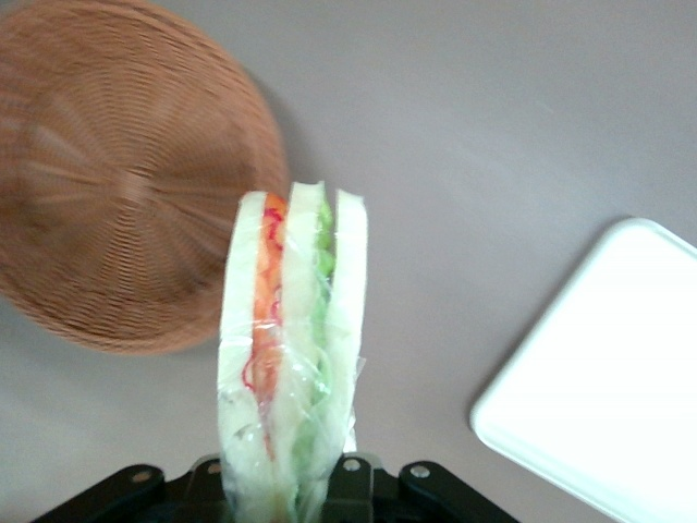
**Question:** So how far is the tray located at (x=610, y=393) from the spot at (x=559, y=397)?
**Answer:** 5.0 centimeters

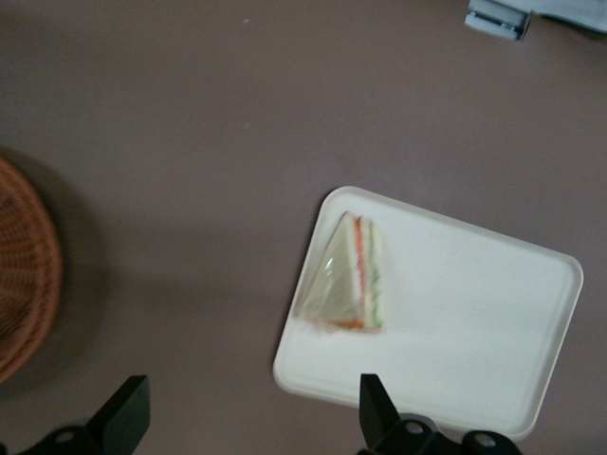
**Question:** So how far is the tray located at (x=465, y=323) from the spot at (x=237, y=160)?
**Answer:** 36.4 centimeters

